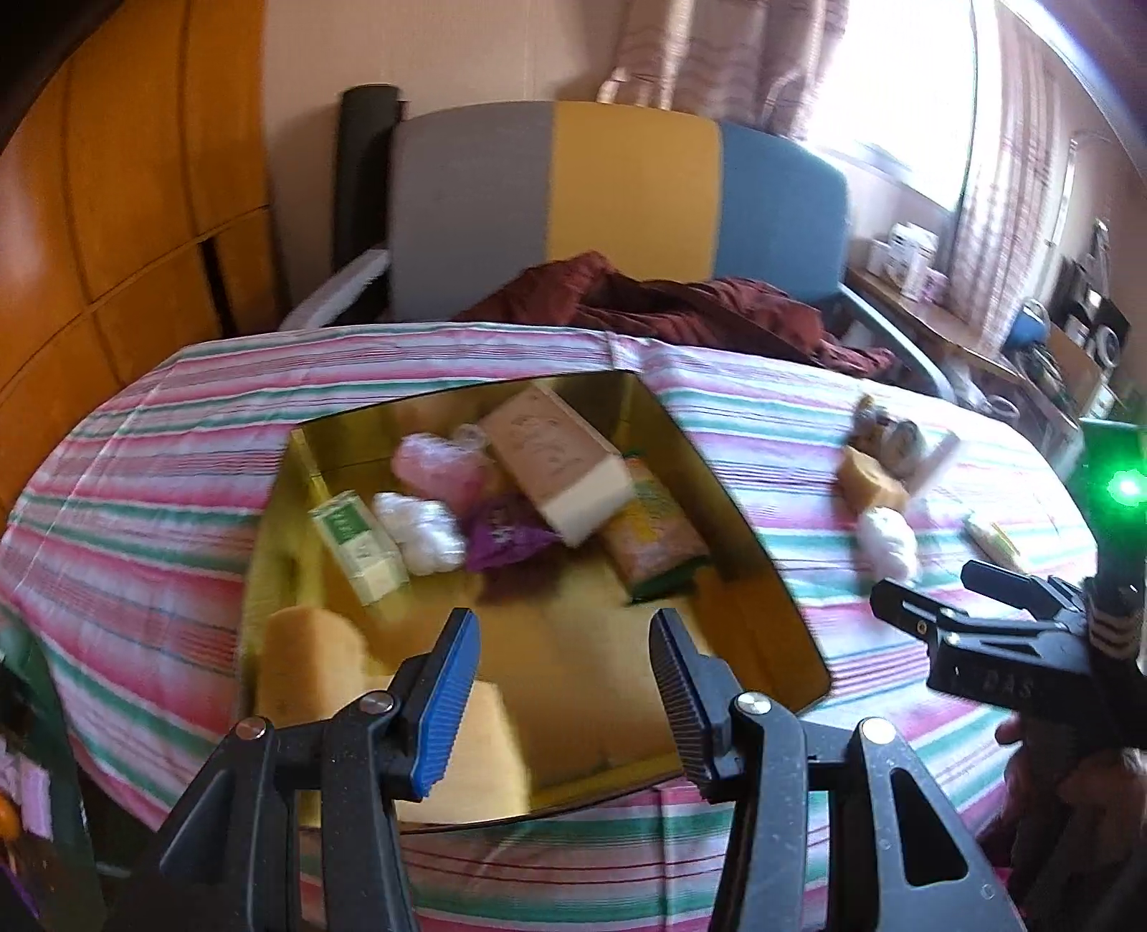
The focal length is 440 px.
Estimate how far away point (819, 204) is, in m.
0.769
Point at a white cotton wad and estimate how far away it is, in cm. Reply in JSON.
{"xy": [886, 538], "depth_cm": 26.3}
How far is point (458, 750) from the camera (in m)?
0.151
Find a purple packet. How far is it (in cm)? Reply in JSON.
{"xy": [507, 532], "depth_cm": 25.1}
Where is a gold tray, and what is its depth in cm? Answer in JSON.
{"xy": [563, 635], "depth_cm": 24.3}
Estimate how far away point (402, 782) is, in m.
0.062
